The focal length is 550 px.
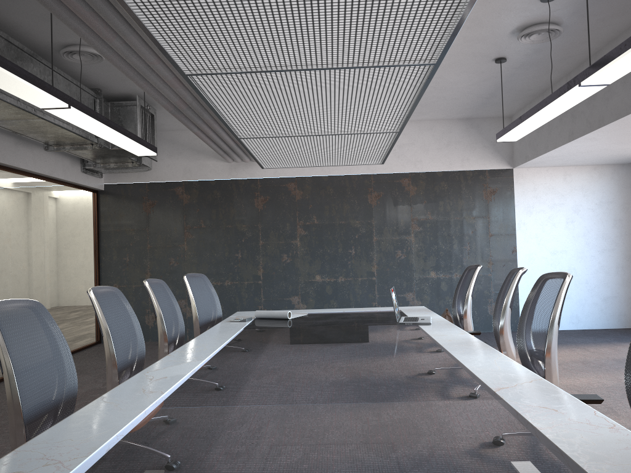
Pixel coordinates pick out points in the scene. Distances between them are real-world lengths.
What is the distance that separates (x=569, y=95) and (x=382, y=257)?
4.74 meters

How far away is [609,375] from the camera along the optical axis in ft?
17.9

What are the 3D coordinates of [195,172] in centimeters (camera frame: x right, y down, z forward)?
(-191, -102, 873)

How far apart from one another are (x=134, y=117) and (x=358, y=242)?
3802 mm

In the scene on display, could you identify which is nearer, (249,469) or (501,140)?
(249,469)

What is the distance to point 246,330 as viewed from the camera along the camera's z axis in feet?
13.8

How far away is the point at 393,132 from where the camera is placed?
4496 mm

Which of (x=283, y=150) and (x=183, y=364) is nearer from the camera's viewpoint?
(x=183, y=364)

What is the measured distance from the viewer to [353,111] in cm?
384

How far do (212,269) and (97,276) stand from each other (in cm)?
183

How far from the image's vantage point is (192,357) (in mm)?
3136

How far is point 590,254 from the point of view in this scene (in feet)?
27.8

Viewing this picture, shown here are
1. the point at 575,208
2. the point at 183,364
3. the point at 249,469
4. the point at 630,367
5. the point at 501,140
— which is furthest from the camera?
the point at 575,208

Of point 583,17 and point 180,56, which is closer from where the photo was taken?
point 180,56

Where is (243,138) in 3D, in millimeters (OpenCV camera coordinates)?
(-599, -813, 4518)

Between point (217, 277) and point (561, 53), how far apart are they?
5.68 metres

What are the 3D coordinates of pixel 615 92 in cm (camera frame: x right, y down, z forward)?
(298, -144, 544)

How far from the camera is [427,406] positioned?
6.64ft

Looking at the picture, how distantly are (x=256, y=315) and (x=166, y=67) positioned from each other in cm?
224

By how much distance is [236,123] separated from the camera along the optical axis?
409 centimetres

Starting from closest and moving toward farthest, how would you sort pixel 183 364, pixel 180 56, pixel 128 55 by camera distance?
1. pixel 180 56
2. pixel 183 364
3. pixel 128 55

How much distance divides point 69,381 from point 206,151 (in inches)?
256

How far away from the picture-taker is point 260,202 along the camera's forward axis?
867 cm
